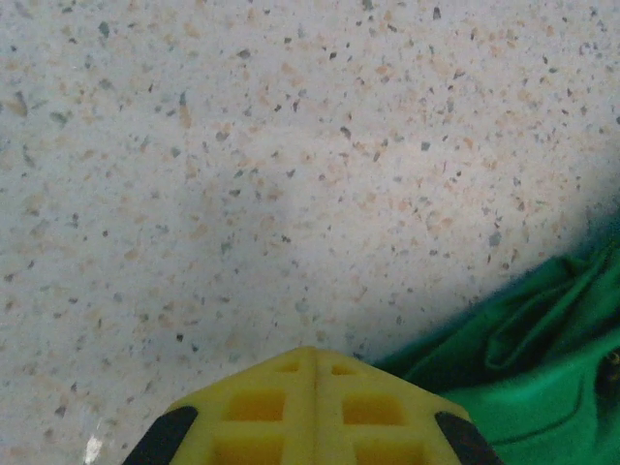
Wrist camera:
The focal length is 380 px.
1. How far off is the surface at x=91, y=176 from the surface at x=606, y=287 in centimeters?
Straight line: 15.4 centimeters.
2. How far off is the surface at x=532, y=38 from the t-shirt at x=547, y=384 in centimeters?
Straight line: 10.7 centimeters.
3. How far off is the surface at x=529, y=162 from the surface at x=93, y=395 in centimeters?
Straight line: 15.0 centimeters.
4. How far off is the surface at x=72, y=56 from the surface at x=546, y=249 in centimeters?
Straight line: 15.4 centimeters.
